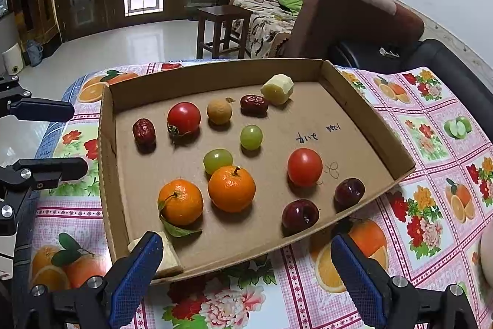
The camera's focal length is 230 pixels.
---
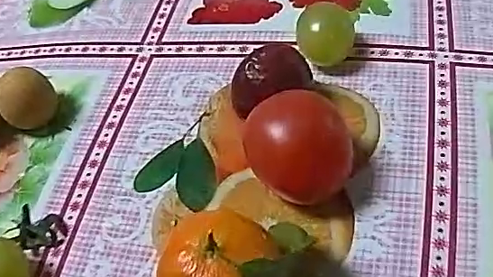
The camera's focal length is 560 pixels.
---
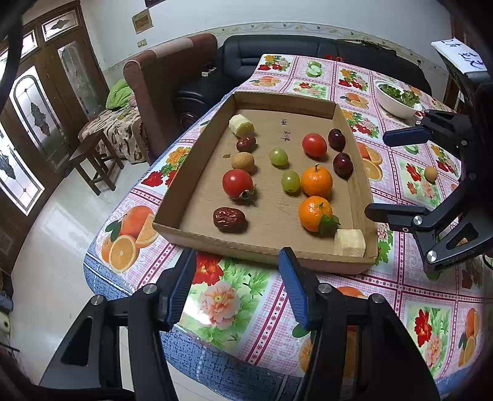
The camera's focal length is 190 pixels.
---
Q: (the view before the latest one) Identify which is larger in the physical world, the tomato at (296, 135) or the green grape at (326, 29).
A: the tomato
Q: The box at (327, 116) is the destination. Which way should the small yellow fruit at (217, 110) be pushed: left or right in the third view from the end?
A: right
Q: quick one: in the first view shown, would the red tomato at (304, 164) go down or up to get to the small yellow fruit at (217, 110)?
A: up
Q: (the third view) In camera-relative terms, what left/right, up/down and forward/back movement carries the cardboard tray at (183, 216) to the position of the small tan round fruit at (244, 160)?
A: 68 millimeters right, 65 millimeters up and 14 millimeters forward
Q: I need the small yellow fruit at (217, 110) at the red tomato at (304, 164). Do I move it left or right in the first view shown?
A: right
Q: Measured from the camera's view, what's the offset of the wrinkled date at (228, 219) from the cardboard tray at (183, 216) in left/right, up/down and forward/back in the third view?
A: 52 millimeters right, 0 millimeters down and 29 millimeters back
